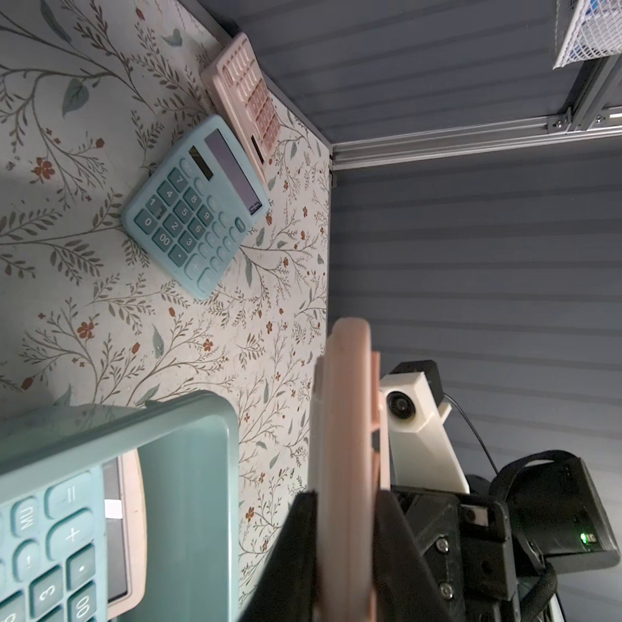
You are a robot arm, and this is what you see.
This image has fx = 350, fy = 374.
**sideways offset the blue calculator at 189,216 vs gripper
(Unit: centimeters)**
That's 14.8 centimeters left.

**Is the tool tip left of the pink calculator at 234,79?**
No.

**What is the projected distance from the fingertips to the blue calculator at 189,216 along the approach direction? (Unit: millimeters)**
287 millimeters along the approach axis.

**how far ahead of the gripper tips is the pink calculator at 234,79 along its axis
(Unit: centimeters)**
39.6 centimeters or so.

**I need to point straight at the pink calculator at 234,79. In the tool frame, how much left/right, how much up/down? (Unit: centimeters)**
Move the gripper 11.6 centimeters left and 12.8 centimeters up.

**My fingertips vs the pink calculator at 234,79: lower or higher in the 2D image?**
The fingertips are lower in the 2D image.

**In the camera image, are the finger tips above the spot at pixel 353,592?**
Yes.

